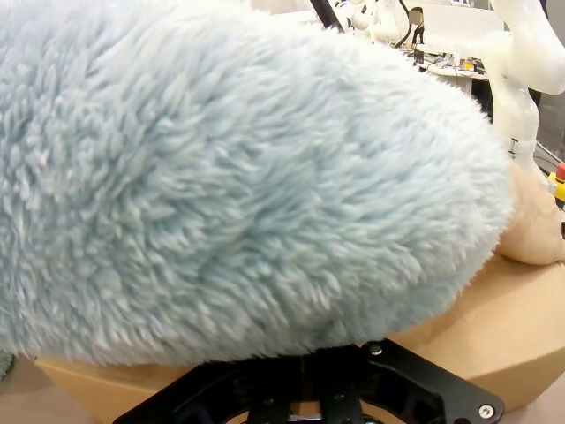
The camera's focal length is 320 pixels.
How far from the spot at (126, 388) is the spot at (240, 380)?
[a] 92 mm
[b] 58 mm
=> a
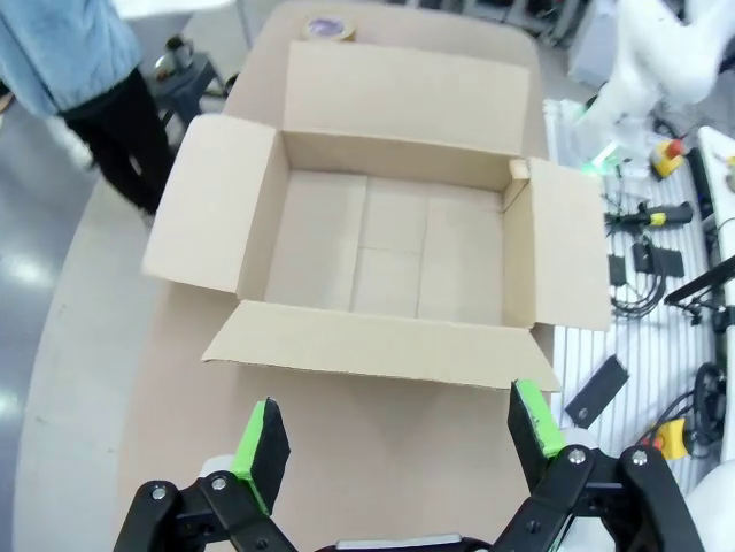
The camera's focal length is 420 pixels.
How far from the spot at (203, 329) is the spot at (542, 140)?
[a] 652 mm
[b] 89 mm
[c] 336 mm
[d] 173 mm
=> a
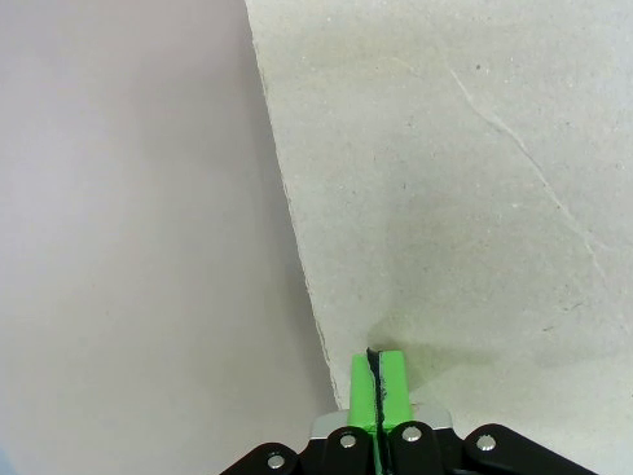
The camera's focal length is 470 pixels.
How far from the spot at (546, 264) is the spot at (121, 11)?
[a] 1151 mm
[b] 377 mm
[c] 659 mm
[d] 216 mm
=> d
